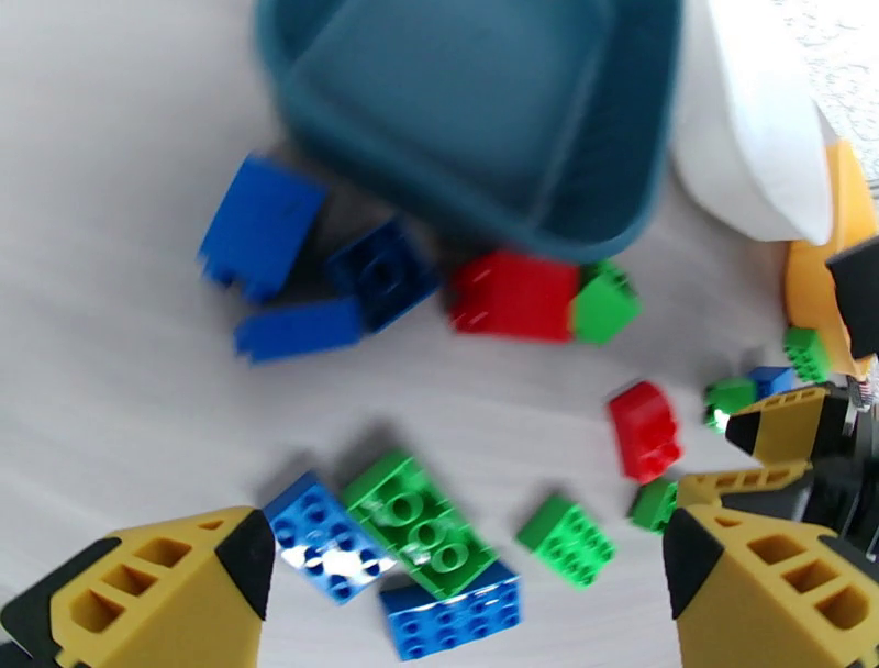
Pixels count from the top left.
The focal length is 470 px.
Is the green brick at <559, 534> less than 6 cm from the gripper's fingertips? Format: JSON
Answer: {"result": false}
What's the approach-axis offset to the blue lego at <319, 538> from the fingertips? I need it in centimetres. Roughly is fine. Format: JSON
Answer: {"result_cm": 4}
The distance from the gripper fingertips to the studded red lego at <642, 413> is what? I need it in centimetres. Roughly is fine. Format: JSON
Answer: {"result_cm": 17}
Which way is the blue lego at <319, 538> from the fingertips, left or right, and how far? I need it in centimetres. Roughly is fine. Format: JSON Use signs: + is right.
Answer: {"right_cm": -5}
What's the along-axis gap between the gripper tips and the green lego at <391, 499>? I need it in centimetres. Roughly is fine. Format: JSON
Answer: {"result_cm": 6}
is the gripper right of the green lego at <391, 499>
Format: JSON
Answer: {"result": true}
